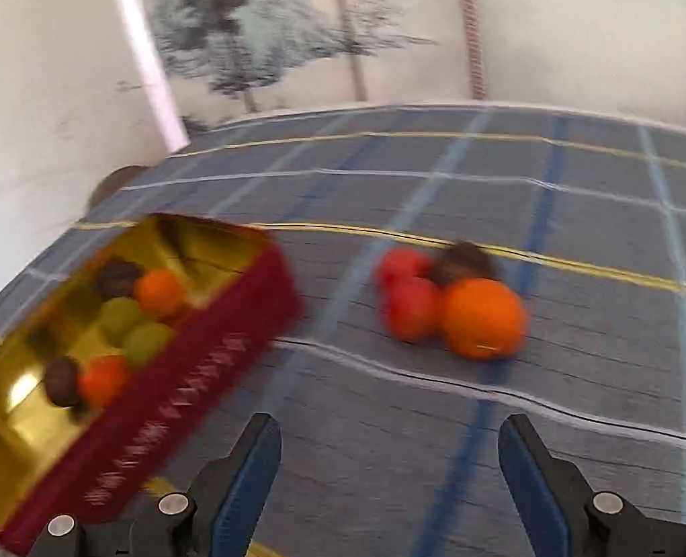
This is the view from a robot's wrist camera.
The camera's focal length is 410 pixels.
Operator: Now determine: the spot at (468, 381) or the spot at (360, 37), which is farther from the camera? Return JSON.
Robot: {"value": "spot at (360, 37)"}
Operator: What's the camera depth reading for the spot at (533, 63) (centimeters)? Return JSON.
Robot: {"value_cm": 71.7}
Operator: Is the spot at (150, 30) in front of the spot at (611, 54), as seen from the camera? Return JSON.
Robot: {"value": false}
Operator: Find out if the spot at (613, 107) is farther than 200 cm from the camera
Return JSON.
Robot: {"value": false}
